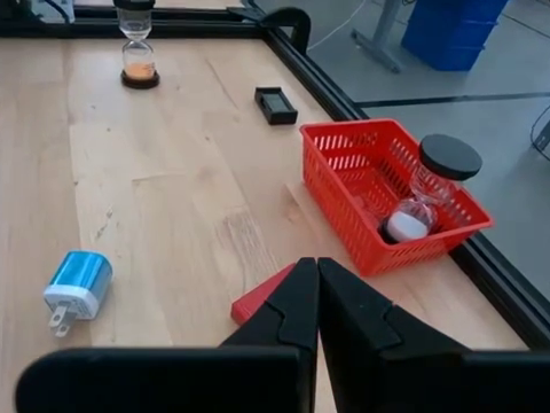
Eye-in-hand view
the white-and-blue plug adapter at pixel (75, 286) end-to-end length: 5cm.
camera depth of the black-capped sand timer at pixel (429, 188): 29cm.
nearer item, the white-and-blue plug adapter at pixel (75, 286) vs the red slatted plastic basket at pixel (362, 188): The white-and-blue plug adapter.
the white-and-blue plug adapter at pixel (75, 286) width estimate: 3cm.
